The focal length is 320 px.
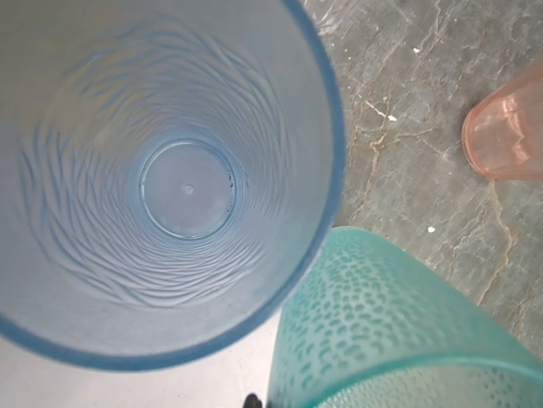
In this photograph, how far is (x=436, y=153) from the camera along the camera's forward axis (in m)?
0.23

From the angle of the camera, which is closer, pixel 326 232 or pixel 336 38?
pixel 326 232

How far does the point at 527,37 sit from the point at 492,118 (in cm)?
9.3

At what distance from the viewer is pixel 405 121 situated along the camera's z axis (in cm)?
22.7

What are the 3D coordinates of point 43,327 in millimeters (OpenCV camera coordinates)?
(-44, 22, 61)

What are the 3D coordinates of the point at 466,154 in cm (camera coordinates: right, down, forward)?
(13.9, -3.2, 23.1)

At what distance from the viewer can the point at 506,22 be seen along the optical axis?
243mm

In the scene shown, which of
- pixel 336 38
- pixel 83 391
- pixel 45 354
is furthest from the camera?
pixel 336 38

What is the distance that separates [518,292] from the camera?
0.764ft

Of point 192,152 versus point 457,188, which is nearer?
point 192,152

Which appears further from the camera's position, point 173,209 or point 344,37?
point 344,37

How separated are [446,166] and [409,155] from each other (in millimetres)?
29

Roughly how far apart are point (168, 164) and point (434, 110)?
186mm

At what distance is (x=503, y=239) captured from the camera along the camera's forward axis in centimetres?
23.3

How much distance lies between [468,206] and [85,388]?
0.28 m

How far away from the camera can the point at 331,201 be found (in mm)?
69

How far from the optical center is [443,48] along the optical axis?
234mm

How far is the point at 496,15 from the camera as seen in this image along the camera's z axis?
0.24m

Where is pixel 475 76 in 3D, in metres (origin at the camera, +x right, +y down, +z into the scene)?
(0.147, -0.085, 0.237)

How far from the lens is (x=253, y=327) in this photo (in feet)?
0.21

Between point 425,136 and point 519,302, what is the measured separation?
0.14 metres

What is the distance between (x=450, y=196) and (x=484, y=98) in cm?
7.2

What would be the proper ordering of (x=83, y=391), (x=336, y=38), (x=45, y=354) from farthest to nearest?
(x=336, y=38) > (x=83, y=391) > (x=45, y=354)
